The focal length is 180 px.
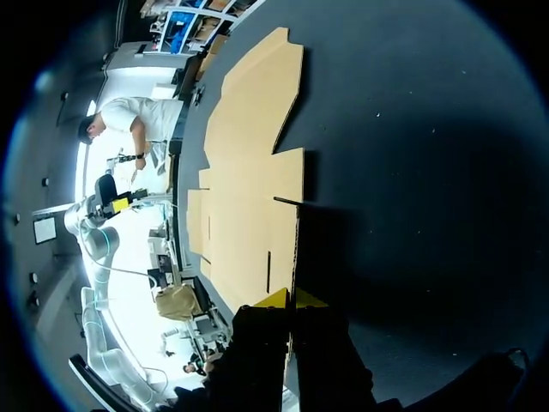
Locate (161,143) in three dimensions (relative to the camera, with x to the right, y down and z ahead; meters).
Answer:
(-2.010, -1.212, 2.160)

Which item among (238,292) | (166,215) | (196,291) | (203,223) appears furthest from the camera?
(196,291)

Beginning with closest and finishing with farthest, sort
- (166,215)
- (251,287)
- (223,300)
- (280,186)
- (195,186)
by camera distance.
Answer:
(280,186), (251,287), (223,300), (195,186), (166,215)

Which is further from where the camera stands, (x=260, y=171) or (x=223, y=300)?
(x=223, y=300)

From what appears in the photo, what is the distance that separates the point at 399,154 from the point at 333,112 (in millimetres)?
53

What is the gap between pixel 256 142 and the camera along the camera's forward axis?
6.45 inches

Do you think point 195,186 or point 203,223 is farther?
point 195,186

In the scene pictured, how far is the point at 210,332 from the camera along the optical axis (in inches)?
105.73

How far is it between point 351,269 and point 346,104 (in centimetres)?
10.3

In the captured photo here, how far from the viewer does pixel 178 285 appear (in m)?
2.201

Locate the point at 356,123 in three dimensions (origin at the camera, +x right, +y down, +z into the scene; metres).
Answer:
(0.040, -0.057, 0.090)

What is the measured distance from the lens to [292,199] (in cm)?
12.9

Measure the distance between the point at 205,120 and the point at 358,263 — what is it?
42.8 cm

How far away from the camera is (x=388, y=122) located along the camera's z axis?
0.075 m

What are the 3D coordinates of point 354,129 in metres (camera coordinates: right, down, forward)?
(0.039, -0.054, 0.092)

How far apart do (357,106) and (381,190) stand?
0.054 m

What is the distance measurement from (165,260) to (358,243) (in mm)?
3324

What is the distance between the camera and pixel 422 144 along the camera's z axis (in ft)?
0.209

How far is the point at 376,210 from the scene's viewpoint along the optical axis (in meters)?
0.087

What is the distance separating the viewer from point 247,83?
184 millimetres

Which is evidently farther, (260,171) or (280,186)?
(260,171)

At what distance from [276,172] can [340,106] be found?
0.070 m

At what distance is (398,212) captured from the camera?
3.06 inches
